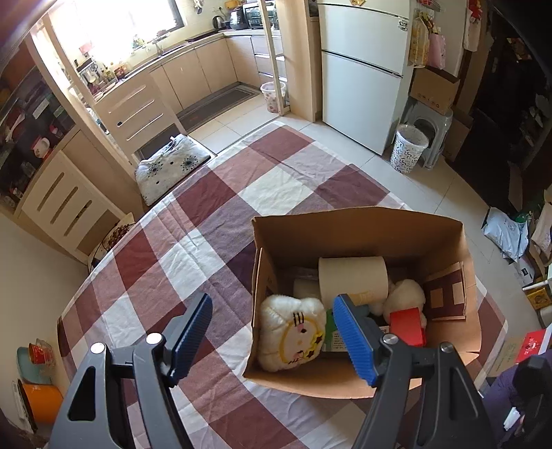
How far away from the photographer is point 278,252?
0.843 feet

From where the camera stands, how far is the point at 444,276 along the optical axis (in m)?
0.18

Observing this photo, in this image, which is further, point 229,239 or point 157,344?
point 229,239

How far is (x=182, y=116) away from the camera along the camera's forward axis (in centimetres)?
192.7

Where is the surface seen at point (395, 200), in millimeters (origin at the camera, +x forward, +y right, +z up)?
(362, 245, 75)

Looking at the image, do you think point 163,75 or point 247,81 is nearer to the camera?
point 163,75

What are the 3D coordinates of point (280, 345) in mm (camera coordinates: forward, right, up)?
(158, 7, -88)

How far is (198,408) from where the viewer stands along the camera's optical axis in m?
0.25

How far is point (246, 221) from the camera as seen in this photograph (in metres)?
0.38

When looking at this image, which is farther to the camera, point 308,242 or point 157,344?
point 308,242

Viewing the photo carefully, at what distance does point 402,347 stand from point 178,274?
37.2 centimetres

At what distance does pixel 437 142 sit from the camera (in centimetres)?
101.7

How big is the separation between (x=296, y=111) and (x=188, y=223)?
1.66 meters

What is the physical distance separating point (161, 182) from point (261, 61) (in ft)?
5.18

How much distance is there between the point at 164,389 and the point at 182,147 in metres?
1.17

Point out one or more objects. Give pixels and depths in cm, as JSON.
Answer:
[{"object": "bench", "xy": [207, 221], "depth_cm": 39.7}, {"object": "cardboard box", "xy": [358, 238], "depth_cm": 22.0}, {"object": "red box", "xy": [407, 325], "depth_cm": 18.7}, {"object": "green-and-white packet", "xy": [332, 340], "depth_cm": 24.9}]

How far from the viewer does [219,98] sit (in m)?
1.99

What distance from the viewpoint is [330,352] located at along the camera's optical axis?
253 millimetres
